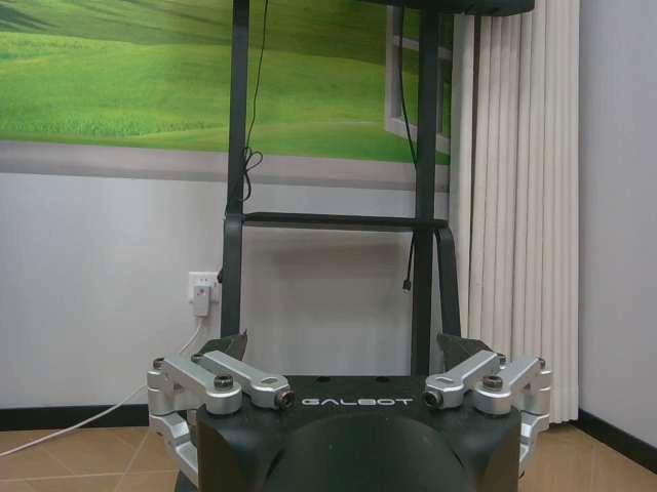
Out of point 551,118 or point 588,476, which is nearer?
point 588,476

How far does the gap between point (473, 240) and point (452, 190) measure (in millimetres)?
166

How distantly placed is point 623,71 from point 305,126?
0.852 metres

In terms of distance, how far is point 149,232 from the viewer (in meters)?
1.098

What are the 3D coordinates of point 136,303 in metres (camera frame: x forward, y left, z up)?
(1.097, 0.512, -0.149)

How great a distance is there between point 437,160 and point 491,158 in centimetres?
16.7

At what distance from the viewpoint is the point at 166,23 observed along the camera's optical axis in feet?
3.580

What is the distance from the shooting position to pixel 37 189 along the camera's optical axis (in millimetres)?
1050

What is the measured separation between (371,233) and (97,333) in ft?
2.663

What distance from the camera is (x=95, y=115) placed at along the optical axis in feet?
3.505

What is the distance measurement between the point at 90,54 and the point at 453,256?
3.562 feet

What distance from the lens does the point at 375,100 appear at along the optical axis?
118.7cm

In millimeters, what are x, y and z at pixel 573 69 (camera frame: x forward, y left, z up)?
(1129, -712, 514)

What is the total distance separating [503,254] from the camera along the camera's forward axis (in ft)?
3.635

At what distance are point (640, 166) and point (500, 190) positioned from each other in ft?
1.067

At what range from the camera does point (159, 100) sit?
43.04 inches

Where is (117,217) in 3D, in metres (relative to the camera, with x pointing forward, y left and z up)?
(1.084, 0.557, 0.086)

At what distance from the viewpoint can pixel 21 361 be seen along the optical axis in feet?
3.460

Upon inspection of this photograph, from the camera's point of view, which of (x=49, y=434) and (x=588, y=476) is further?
(x=49, y=434)

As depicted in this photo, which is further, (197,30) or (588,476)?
(197,30)

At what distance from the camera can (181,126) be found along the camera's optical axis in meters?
1.104
